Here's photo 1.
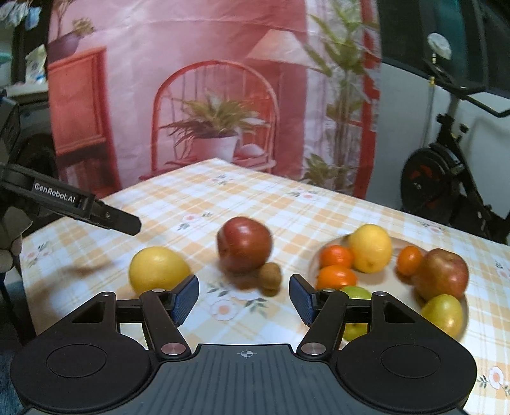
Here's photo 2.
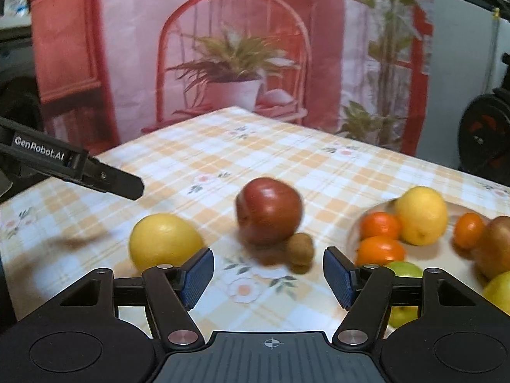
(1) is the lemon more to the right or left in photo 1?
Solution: Right
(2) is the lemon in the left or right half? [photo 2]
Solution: Right
